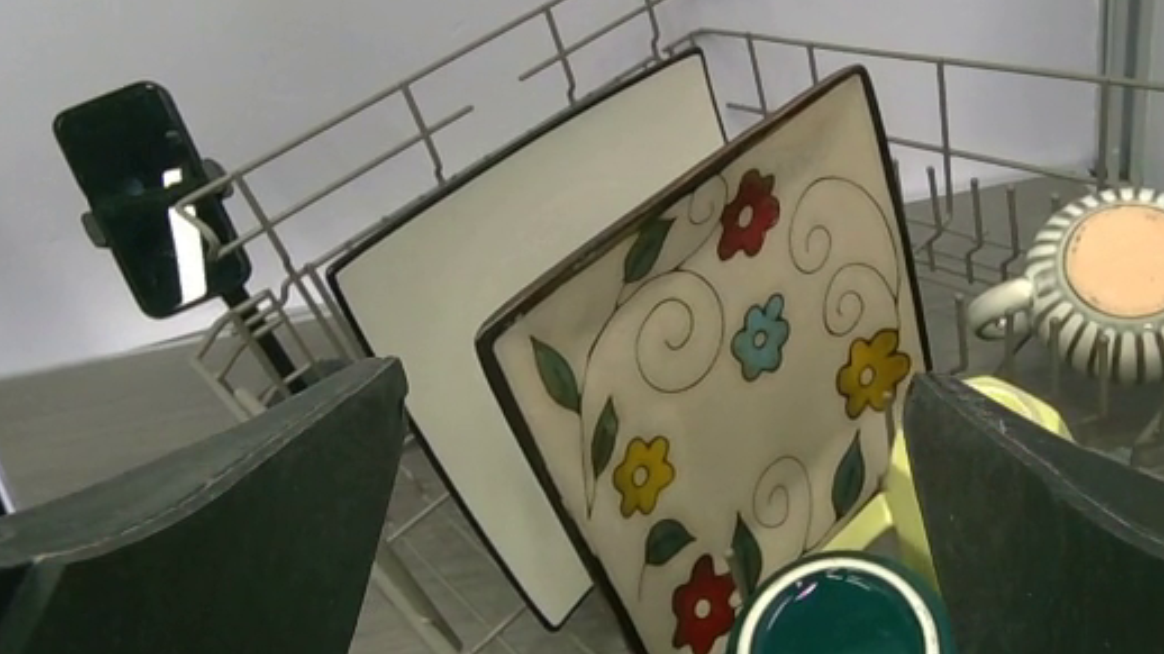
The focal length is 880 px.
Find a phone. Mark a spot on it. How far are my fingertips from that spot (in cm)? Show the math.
Where the fingertips would meet: pixel (649, 391), depth ≈ 14.9 cm
Phone: pixel (126, 144), depth ≈ 57.0 cm
Forward = object depth - fingertip depth = 57.0 - 14.9 = 42.1 cm
Right of the fingertips ≈ -34.9 cm
Down from the fingertips ≈ -10.9 cm
Total distance = √(forward² + right² + down²) = √(42.1² + (-34.9)² + (-10.9)²) = 55.8 cm
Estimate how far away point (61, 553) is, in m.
0.068
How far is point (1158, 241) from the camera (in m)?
0.420
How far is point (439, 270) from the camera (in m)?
0.371
